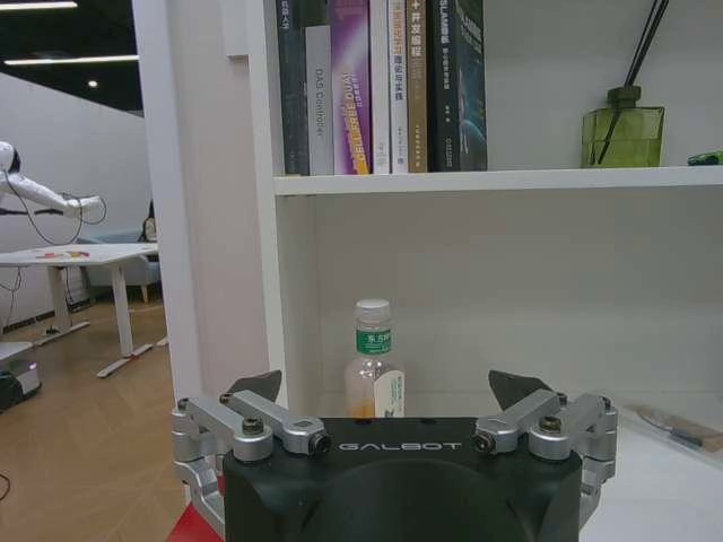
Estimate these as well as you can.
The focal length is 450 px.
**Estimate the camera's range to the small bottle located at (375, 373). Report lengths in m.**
0.50 m.

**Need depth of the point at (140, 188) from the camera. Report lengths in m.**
5.02 m.

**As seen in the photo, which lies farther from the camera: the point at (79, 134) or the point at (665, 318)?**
The point at (79, 134).

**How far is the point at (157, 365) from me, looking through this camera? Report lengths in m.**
2.95 m.

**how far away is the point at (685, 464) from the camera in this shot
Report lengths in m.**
0.53 m.

